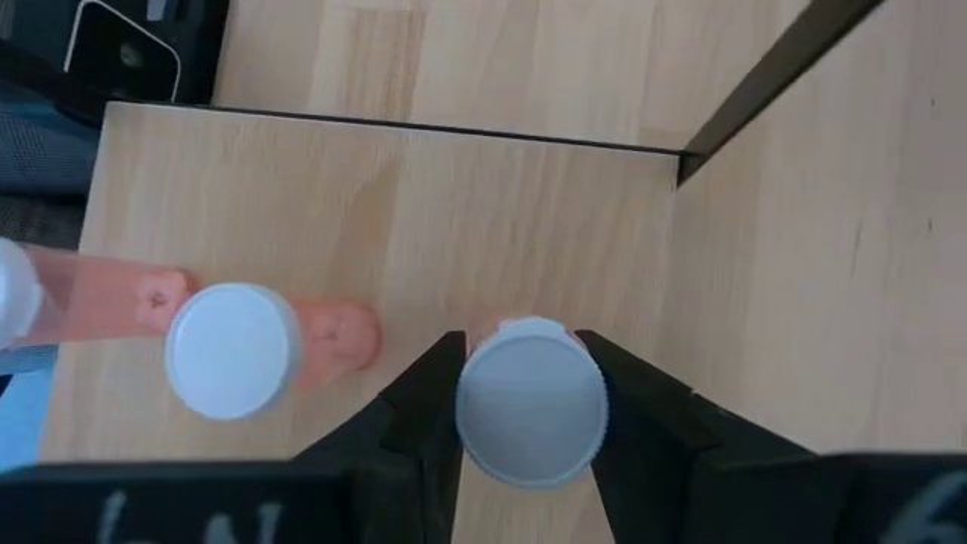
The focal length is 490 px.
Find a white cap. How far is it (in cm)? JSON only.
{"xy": [532, 392], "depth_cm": 7.9}
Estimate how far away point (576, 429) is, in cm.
7.9
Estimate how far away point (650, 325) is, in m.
0.143
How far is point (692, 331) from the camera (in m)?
0.183
